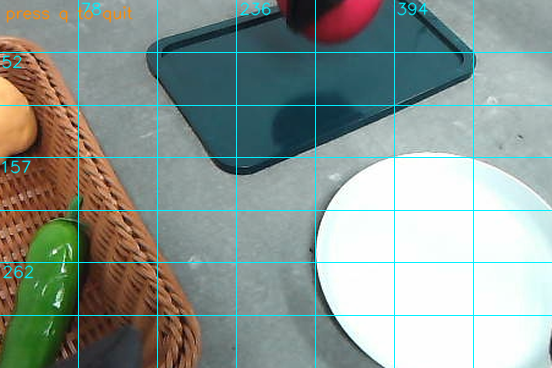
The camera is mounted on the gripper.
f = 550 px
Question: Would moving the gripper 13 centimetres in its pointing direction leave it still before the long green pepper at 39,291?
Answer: yes

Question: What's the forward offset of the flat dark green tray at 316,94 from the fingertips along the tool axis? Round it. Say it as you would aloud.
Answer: thirty-seven centimetres

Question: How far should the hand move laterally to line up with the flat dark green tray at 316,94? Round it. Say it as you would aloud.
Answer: left: three centimetres

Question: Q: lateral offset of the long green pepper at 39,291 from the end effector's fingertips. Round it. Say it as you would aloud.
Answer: left: seventeen centimetres

